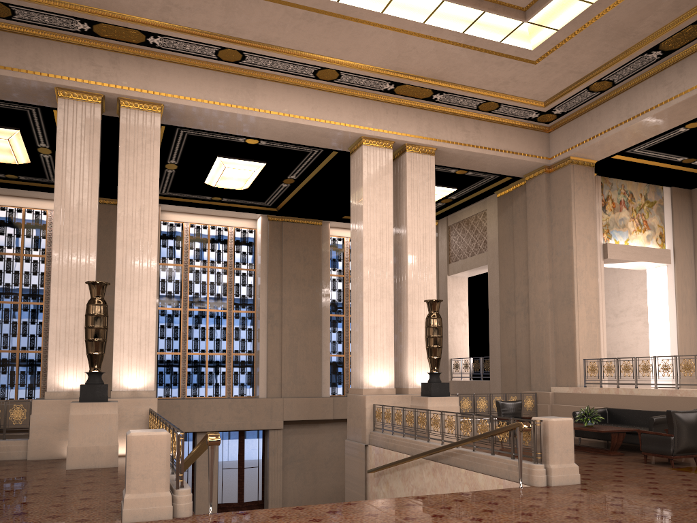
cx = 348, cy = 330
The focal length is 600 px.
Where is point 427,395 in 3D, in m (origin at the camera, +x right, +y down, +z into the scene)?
(1.48, 1.23, 11.25)

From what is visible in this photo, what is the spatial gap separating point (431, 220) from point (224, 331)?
325 inches

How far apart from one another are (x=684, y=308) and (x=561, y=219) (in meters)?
4.70

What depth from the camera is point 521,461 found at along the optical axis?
7191 mm

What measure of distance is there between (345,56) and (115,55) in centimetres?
414

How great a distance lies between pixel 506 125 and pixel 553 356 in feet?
17.9

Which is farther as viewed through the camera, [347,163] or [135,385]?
[347,163]

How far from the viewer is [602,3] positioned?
966 centimetres

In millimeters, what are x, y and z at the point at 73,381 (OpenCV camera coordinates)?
(-4677, 862, 10213)

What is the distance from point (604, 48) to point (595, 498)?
28.0ft

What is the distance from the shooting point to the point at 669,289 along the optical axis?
51.4ft

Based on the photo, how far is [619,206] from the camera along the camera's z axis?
1527cm

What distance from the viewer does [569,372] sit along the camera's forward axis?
1362 centimetres

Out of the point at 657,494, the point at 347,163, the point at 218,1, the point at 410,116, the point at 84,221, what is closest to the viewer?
the point at 657,494

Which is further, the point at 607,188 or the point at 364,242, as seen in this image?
the point at 607,188

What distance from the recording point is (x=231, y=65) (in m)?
11.4

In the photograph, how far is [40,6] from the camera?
9578mm

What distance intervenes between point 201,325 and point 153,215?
7732 mm

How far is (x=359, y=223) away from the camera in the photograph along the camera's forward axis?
12666 millimetres

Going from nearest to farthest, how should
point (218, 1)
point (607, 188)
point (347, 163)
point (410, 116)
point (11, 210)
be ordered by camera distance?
point (218, 1) → point (410, 116) → point (347, 163) → point (607, 188) → point (11, 210)

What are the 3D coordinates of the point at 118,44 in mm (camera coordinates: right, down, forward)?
(-4088, -5083, 10672)

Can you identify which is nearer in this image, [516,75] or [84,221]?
[84,221]

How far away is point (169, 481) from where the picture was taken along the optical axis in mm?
5680
